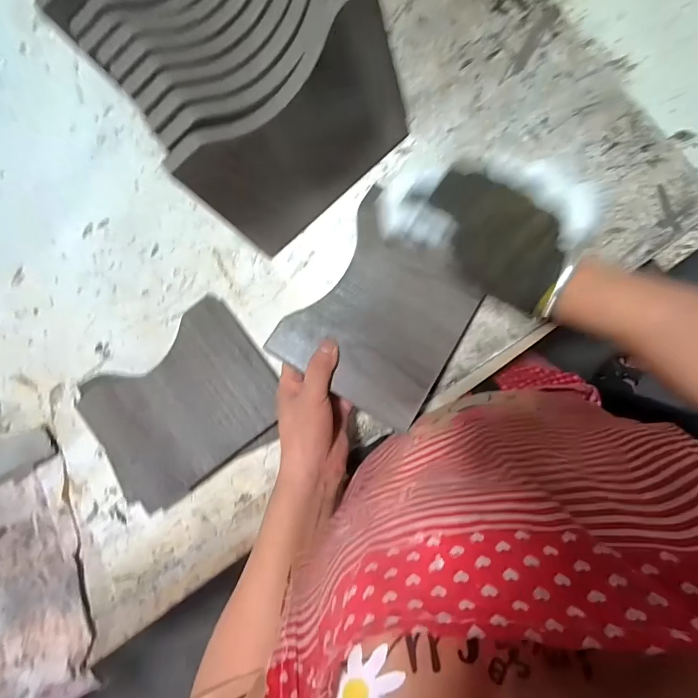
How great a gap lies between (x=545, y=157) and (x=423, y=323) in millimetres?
209

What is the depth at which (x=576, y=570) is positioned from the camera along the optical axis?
0.143 m

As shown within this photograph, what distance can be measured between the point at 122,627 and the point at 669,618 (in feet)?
1.845

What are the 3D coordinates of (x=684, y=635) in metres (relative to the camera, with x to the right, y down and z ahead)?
(0.102, 0.086, 0.117)

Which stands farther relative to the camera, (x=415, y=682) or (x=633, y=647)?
(x=415, y=682)

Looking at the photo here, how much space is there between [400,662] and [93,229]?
1.657ft

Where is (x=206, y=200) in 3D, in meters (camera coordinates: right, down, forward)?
(-0.115, -0.120, 0.315)

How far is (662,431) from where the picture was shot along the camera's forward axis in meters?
0.201

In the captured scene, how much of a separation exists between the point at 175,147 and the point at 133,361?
0.264 m

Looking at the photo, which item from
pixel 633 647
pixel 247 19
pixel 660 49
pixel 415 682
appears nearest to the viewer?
pixel 633 647

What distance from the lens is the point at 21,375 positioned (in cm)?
47.0

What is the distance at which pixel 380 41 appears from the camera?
1.006 feet

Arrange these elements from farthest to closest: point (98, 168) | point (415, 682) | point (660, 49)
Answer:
point (98, 168) > point (660, 49) > point (415, 682)

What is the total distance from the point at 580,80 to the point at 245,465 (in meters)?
0.515

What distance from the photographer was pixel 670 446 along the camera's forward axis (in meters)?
0.185

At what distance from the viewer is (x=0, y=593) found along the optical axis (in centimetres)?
48.6

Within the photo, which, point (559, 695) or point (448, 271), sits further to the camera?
point (448, 271)

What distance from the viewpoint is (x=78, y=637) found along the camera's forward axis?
464 millimetres

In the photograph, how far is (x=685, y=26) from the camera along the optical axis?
0.371 metres

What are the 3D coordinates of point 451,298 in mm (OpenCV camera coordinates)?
(94, -46, 355)

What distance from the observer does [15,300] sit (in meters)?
0.466

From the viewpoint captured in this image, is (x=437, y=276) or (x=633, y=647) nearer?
(x=633, y=647)

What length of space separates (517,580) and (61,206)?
1.852ft
